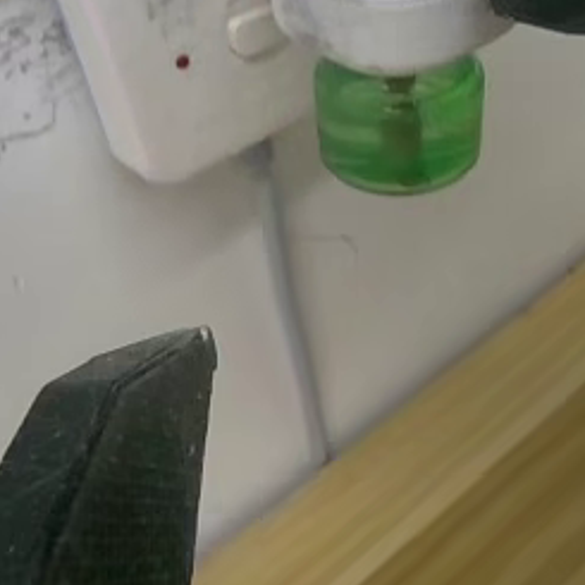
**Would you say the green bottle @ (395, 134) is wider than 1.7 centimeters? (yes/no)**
yes

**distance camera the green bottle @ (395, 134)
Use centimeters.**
22.5 centimeters

